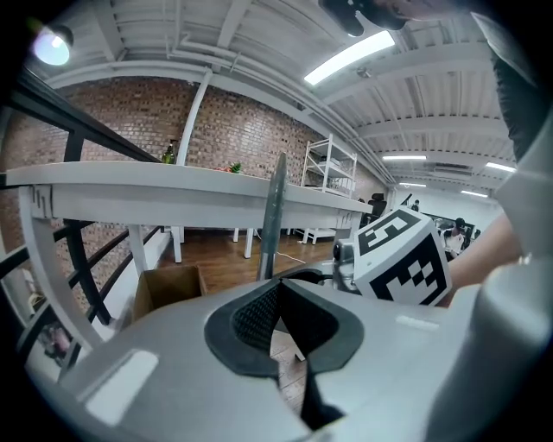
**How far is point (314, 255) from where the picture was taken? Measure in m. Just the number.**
1.70

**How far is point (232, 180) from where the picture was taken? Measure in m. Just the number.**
0.13

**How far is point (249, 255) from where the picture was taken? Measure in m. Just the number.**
1.37

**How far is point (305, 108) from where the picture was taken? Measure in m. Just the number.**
1.97

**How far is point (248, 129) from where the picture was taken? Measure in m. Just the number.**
1.74

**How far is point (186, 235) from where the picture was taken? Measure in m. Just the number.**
1.55

